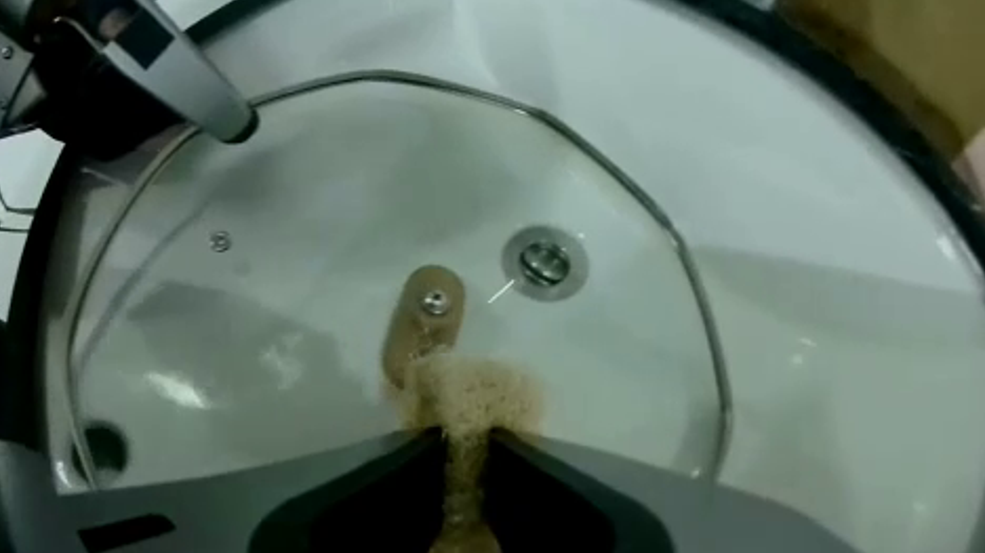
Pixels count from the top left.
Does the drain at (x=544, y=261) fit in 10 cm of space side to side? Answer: Yep
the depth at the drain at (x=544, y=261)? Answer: 8.5 in
